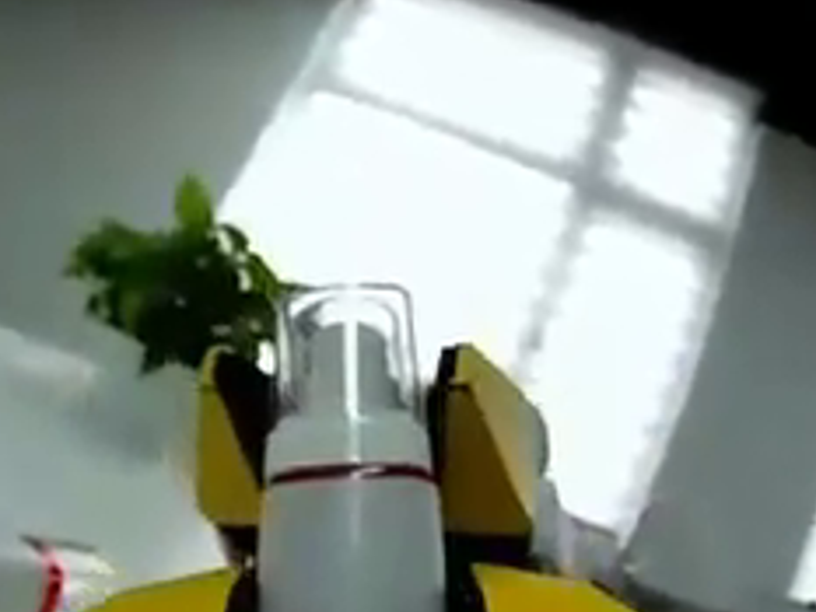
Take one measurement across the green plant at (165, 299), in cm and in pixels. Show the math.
Physical size ≈ 23.2 cm
Opposite edges: (121, 335), (245, 238)
Size in the image = √((245 − 121)² + (335 − 238)²) = 157 px
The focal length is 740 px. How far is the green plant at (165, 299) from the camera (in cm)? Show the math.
Distance = focal length × physical size ÷ size in the image = 740 × 23.2 ÷ 157 = 109.4 cm
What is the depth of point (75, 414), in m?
0.906
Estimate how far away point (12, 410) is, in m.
0.710
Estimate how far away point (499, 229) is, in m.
2.458
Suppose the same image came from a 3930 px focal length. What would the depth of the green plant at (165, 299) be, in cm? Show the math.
Distance = focal length × physical size ÷ size in the image = 3930 × 23.2 ÷ 157 = 580.7 cm
